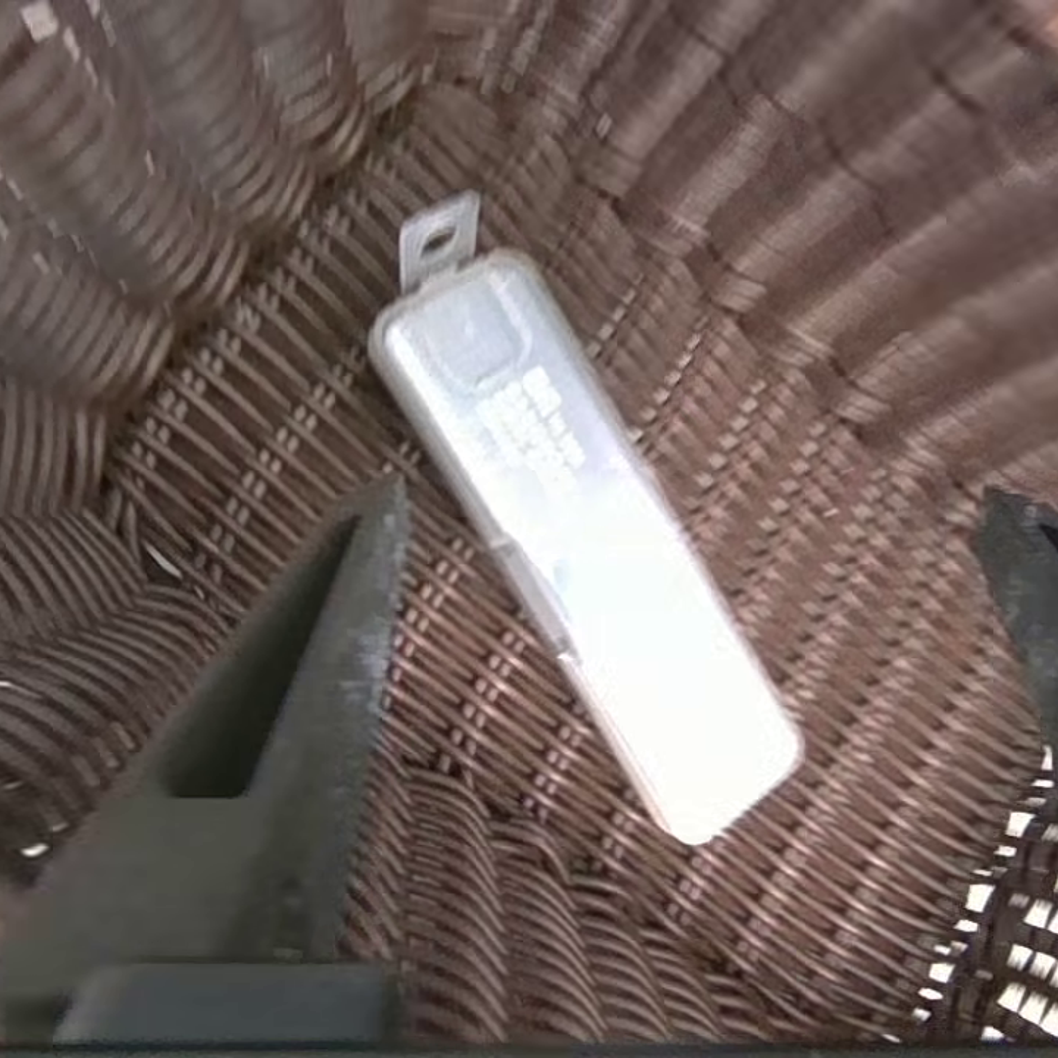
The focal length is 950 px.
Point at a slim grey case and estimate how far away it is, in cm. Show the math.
Pixel: (581, 542)
Opposite edges: (403, 227), (743, 813)
Size in the image = sqrt((743 - 403)^2 + (813 - 227)^2) = 677 px
True size ≈ 13.8 cm
Depth = focal length * true size / size in the image = 950 * 13.8 / 677 = 19.4 cm
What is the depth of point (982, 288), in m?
0.194
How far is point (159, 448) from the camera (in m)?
0.184
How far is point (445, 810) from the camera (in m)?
0.185
